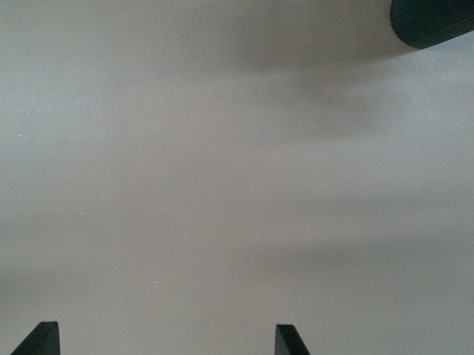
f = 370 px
(1) Are my fingertips within 24 centimetres of the black cylinder?
Solution: nope
